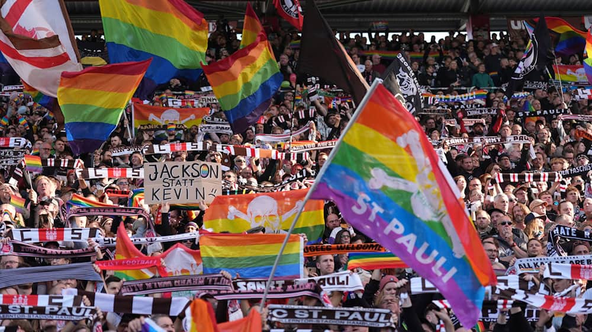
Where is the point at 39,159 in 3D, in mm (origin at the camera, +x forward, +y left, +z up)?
(12641, 3584, 95)

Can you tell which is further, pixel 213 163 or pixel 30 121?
pixel 30 121

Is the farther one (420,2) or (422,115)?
(420,2)

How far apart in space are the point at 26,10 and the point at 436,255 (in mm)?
8856

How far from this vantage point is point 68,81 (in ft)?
37.6

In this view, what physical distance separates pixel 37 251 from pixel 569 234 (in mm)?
4998

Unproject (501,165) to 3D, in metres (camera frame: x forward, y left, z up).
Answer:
(13.63, -3.09, 0.01)

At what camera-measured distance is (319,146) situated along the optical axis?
13.6 meters

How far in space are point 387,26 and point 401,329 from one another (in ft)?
67.8

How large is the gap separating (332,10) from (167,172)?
18325mm

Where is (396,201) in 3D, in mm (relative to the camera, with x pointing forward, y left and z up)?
(5582, -622, -221)

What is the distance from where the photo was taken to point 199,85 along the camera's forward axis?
1916 centimetres

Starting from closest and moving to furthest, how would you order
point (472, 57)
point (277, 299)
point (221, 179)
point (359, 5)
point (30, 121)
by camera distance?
point (277, 299)
point (221, 179)
point (30, 121)
point (472, 57)
point (359, 5)

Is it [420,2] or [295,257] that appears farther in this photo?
[420,2]

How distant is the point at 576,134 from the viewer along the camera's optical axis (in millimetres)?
15742

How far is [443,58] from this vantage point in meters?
22.0

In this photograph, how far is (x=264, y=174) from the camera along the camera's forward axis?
13148mm

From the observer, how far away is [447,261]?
17.9 feet

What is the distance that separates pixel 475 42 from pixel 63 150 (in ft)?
42.4

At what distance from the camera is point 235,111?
43.5 ft

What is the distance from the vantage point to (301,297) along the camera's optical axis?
7.06 meters

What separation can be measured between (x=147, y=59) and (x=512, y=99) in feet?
30.6

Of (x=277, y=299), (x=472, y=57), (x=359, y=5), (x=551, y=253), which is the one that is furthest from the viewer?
(x=359, y=5)
